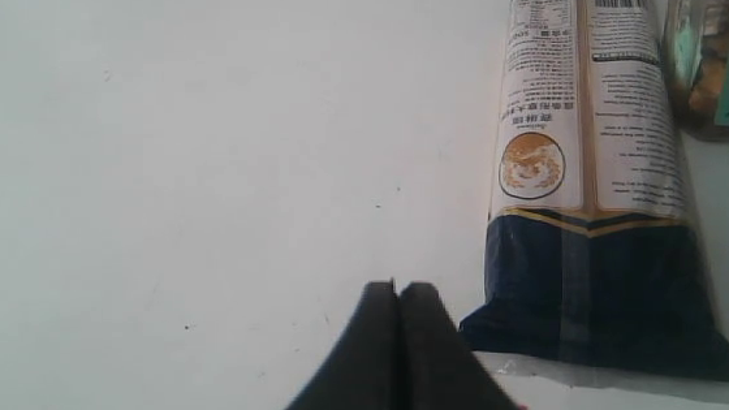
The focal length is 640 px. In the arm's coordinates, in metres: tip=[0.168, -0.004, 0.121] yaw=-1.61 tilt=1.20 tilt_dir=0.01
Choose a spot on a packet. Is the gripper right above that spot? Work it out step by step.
Packet: at (589, 162)
Going straight down, the gripper lands: below the picture
Gap right in the picture ≈ 0.074 m
Gap up in the picture ≈ 0.141 m
Picture right, in the arm's axes = (cos(yaw), sin(yaw)) = (cos(-1.61), sin(-1.61)) = (-0.039, -0.999)
Picture up, in the arm's axes = (-sin(yaw), cos(yaw)) = (0.999, -0.039)
Move = gap right * picture right + gap up * picture up = 0.074 * (-0.039, -0.999) + 0.141 * (0.999, -0.039) = (0.138, -0.079) m
New position = tip + move = (0.168, -0.004) + (0.138, -0.079) = (0.306, -0.083) m
Distance to move = sqrt(0.138^2 + (-0.079)^2) = 0.159 m
Lined up (within 0.02 m)? 0.159 >= 0.02, so no
